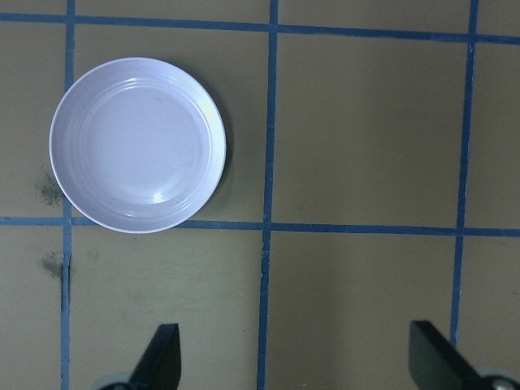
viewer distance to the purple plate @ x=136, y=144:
45.0 centimetres
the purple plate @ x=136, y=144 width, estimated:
20.0 centimetres
